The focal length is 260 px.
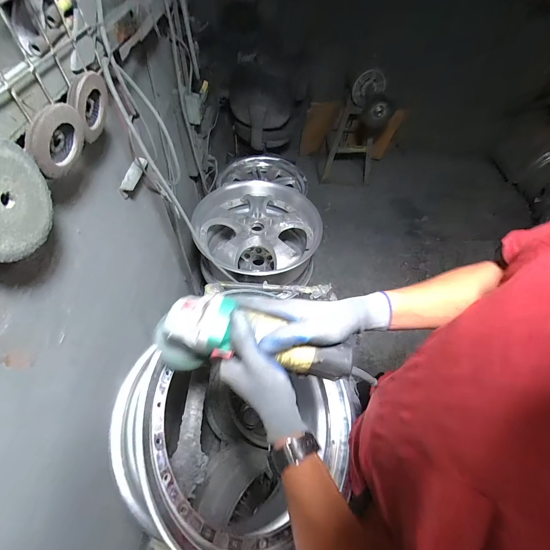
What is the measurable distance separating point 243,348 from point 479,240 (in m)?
2.100

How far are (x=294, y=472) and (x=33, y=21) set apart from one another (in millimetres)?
632

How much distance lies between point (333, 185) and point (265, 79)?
83.7 cm

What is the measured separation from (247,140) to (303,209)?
1013mm

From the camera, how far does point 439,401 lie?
0.240 meters

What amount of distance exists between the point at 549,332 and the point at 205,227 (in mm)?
987

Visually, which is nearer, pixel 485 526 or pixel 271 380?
pixel 485 526

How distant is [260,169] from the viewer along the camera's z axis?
4.858 ft

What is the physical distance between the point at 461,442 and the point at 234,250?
0.829 m

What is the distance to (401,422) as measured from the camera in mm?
290

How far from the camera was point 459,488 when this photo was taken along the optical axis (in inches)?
6.97

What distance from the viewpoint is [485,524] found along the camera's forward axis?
5.98 inches

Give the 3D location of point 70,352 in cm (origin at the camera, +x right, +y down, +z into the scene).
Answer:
(-39.5, 14.9, 49.6)

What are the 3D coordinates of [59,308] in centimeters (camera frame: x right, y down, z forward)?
(-38.9, 6.0, 46.3)

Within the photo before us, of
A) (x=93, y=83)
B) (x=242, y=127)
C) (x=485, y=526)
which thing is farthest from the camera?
(x=242, y=127)

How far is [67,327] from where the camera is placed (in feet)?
1.586

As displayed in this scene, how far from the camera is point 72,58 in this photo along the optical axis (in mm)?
397

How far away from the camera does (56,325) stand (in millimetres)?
456

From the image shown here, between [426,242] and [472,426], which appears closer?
[472,426]

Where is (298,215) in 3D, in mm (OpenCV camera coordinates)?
(91, -237, 1056)

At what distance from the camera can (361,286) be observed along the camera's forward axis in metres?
1.664

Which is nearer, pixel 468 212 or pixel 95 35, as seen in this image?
pixel 95 35

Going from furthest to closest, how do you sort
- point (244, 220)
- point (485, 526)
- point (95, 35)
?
point (244, 220) > point (95, 35) > point (485, 526)
